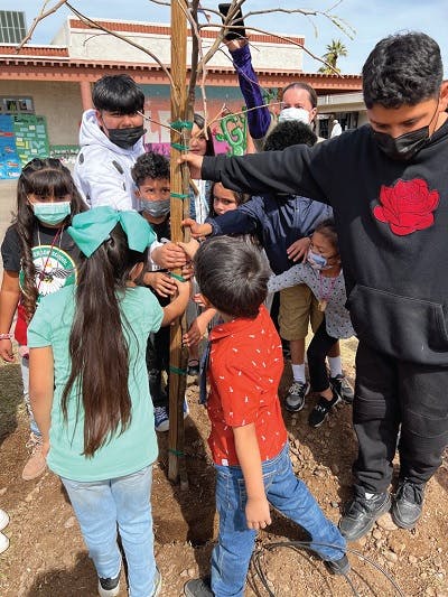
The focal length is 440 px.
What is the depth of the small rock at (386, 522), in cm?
217.3
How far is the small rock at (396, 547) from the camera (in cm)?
207.8
